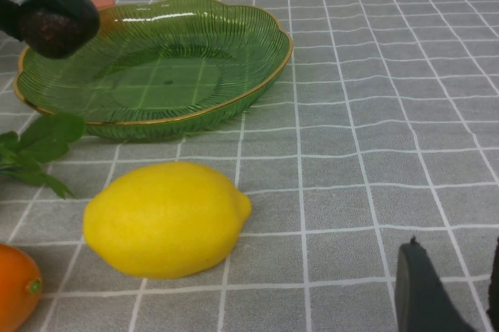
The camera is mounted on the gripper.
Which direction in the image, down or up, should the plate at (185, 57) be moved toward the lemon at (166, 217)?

down

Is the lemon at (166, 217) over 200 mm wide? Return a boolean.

false

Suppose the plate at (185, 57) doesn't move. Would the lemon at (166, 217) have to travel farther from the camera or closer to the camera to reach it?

farther

